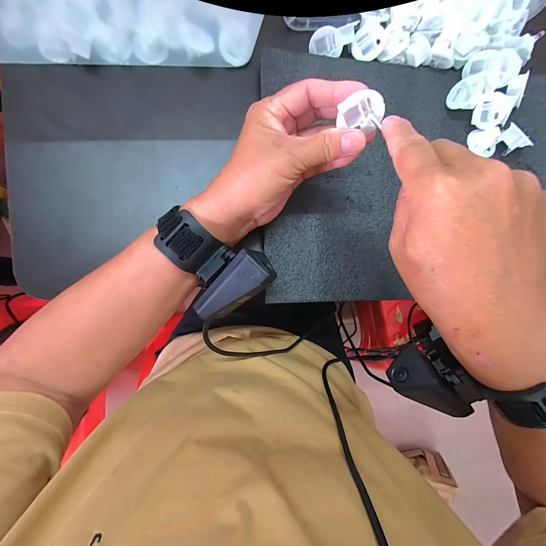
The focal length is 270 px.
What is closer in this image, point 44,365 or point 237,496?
point 237,496

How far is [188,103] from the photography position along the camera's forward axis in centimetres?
27.9

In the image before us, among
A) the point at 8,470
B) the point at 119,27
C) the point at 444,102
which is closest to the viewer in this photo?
the point at 8,470

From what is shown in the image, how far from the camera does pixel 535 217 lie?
0.139 m

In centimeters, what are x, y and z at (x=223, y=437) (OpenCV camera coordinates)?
(-3.9, 13.0, 21.6)

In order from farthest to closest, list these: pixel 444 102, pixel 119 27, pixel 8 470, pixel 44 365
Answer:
pixel 444 102, pixel 119 27, pixel 44 365, pixel 8 470

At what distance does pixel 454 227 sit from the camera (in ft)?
0.454

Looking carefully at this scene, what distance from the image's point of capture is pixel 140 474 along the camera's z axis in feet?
0.534

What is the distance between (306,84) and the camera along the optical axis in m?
0.199

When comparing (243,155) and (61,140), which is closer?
(243,155)

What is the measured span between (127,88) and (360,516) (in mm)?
411

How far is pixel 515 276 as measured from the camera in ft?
0.454

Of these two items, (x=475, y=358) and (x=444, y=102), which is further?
(x=444, y=102)

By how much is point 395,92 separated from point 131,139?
27.6cm

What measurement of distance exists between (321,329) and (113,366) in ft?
0.995

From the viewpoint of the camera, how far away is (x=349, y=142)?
19.6 centimetres

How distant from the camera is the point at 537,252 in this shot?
14.1cm

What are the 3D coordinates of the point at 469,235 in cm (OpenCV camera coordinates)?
(9.8, -1.9, 13.7)

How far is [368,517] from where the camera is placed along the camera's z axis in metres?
0.183

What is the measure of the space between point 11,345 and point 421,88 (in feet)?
1.450

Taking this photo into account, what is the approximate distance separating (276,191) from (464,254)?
12.6 cm

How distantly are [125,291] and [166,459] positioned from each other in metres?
0.118

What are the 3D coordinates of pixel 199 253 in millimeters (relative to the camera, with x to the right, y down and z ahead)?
(-56, -15, 209)
